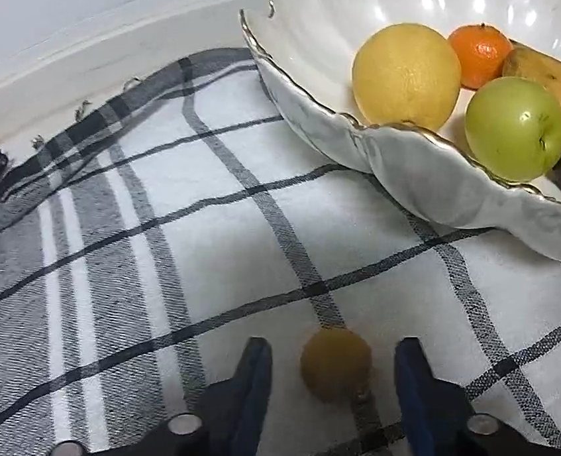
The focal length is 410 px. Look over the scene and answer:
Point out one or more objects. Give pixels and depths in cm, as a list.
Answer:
- small round yellow-brown fruit [335,364]: 11.7 cm
- checked cloth [179,258]: 17.2 cm

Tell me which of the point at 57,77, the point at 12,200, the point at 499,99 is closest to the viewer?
the point at 499,99

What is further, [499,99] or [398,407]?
[499,99]

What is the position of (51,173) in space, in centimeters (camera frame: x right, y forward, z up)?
(-13.6, 21.3, 3.3)

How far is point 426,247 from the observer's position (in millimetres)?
160

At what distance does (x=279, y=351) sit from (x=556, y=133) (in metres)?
0.147

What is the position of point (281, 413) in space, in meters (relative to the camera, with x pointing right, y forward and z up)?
(-0.001, 0.123, -0.060)

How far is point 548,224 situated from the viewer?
0.331 ft

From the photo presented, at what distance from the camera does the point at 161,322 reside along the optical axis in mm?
152

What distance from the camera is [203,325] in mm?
149

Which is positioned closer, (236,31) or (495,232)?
(495,232)

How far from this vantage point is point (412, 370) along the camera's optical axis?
9.4 cm

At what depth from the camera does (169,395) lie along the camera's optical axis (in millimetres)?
131

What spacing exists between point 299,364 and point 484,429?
0.245 feet

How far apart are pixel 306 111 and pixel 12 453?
6.75 inches

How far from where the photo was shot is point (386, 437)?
0.113 meters

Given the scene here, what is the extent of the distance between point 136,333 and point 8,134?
0.248m

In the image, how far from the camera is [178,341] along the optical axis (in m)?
0.146
